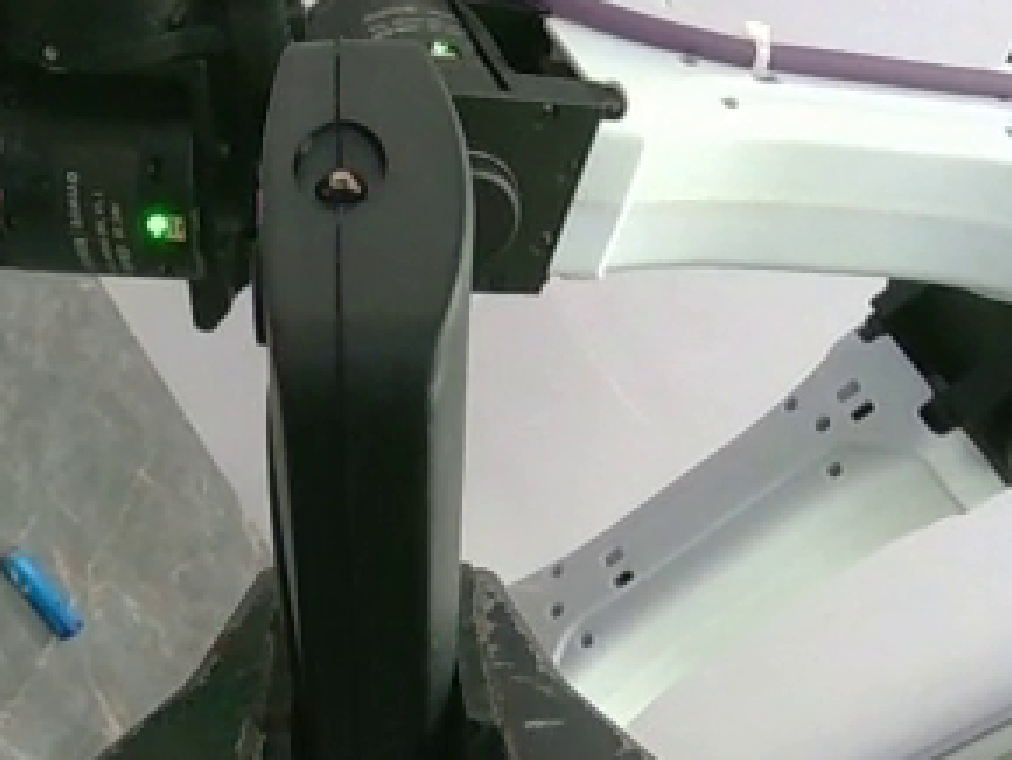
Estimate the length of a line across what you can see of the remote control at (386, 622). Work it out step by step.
Actual size: about 1.3 cm
Edge pixels: (284, 618), (455, 625)
Size in pixels = sqrt((455 - 284)^2 + (625 - 618)^2) = 171 px
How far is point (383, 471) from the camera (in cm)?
8.5
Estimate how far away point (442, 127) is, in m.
0.09
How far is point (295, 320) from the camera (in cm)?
8.0
